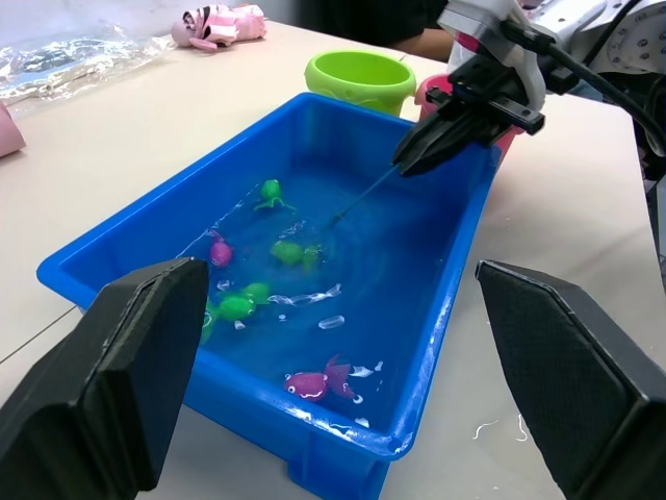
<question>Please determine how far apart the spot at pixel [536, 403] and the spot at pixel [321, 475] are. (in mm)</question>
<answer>145mm</answer>
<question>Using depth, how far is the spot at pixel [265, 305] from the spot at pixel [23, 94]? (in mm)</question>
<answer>454mm</answer>
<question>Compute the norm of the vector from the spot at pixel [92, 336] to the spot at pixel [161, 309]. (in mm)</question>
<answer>11mm</answer>
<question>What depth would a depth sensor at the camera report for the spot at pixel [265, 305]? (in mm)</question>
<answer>275mm</answer>
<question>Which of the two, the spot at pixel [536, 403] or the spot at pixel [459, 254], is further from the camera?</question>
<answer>the spot at pixel [459, 254]</answer>
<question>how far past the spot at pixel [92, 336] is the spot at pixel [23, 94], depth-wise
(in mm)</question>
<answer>430mm</answer>
